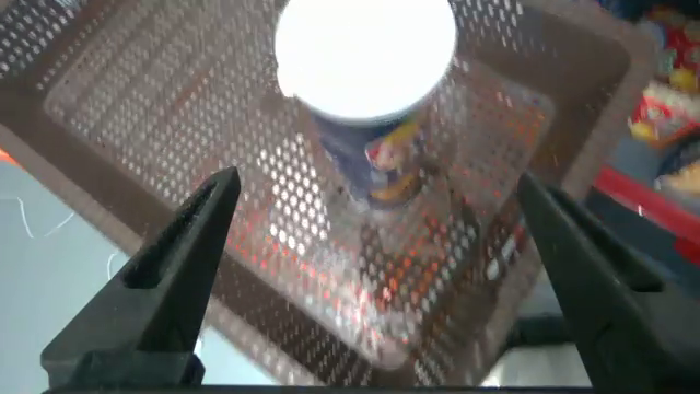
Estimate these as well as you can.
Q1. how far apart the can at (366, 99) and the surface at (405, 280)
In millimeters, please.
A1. 217 millimeters

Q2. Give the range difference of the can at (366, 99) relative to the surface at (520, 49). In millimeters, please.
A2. -183 millimeters

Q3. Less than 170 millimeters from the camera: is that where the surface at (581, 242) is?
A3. yes

